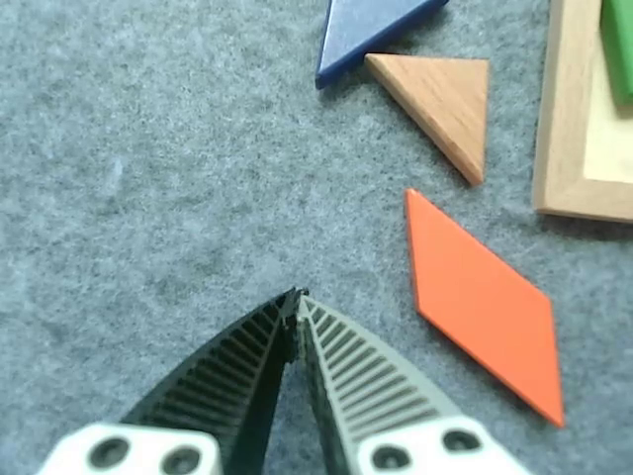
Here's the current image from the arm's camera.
The wooden triangle at (440, 93) lies at roughly 124mm from the camera.
The vector from the orange parallelogram at (485, 307) to the dark blue triangle at (370, 25) has a length of 84mm.
The camera is separated from the dark blue triangle at (370, 25) by 125mm.
The distance from the camera to the orange parallelogram at (485, 307) is 120mm.
From the viewpoint, the surface at (526, 398) is farther than the surface at (412, 441) by approximately 45mm.
Between the surface at (454, 95) and the wooden triangle at (440, 93), the distance is 4mm.
